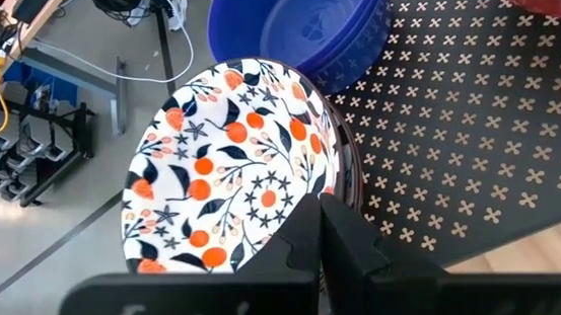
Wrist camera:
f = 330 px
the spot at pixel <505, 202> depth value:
0.5 feet
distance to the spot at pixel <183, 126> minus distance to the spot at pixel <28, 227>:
-9.0 feet
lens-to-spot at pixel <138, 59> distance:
8.4 feet
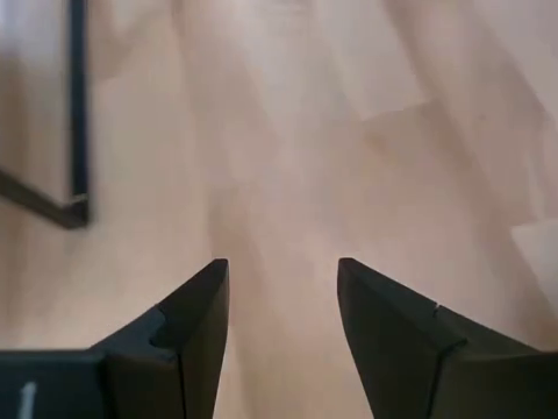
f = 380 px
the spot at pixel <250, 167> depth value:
0.7 feet
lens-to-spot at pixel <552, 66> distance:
0.7 feet
